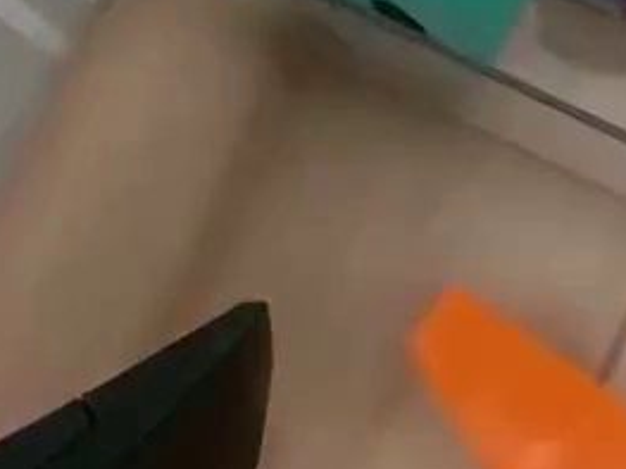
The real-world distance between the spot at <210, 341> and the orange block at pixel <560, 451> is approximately 0.132 meters.
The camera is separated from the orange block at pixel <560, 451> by 0.193 meters.
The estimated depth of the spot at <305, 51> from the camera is 0.236 meters.
